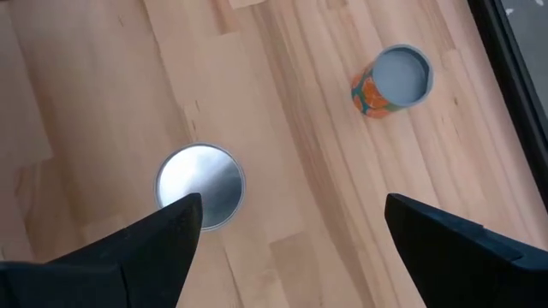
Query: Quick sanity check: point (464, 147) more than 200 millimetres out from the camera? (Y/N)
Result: Y.
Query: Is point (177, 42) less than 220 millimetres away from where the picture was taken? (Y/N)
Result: N.
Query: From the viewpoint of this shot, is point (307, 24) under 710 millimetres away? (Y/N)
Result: Y.
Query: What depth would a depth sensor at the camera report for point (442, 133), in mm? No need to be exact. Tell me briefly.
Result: Around 343 millimetres.
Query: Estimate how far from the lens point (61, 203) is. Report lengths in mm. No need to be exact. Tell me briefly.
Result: 292 millimetres or so.
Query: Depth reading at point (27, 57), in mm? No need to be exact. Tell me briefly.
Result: 301 millimetres from the camera.
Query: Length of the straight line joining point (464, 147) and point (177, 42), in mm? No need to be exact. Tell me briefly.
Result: roughly 370 millimetres
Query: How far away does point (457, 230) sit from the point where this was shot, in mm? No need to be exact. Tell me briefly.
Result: Around 73 millimetres.
